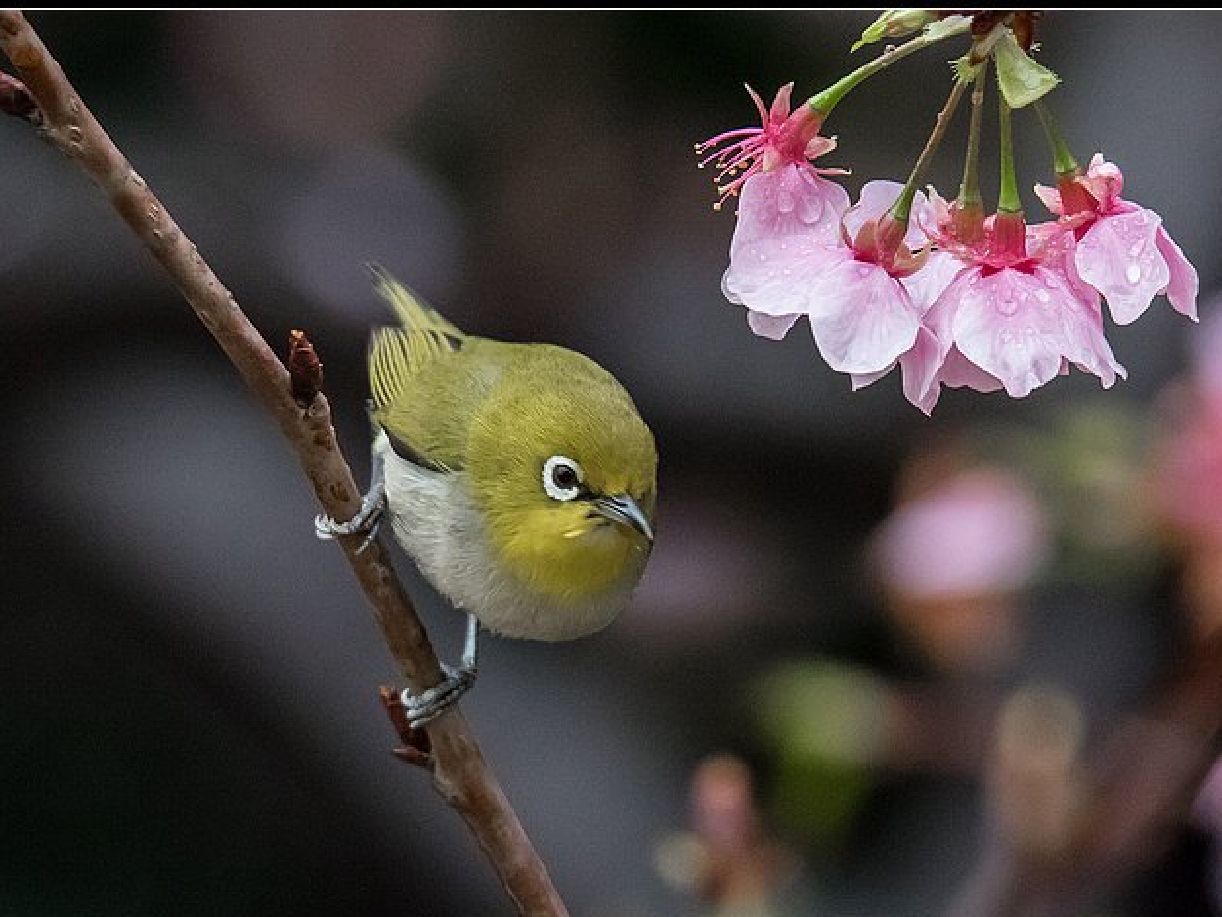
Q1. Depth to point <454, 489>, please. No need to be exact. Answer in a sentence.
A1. I'd say 456 mm.

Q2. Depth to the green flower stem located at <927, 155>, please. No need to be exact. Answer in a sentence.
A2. I'd say 304 mm.

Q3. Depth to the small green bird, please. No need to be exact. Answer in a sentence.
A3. I'd say 450 mm.

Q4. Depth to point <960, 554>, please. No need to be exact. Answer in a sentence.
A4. I'd say 553 mm.

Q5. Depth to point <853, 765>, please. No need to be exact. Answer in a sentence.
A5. I'd say 537 mm.

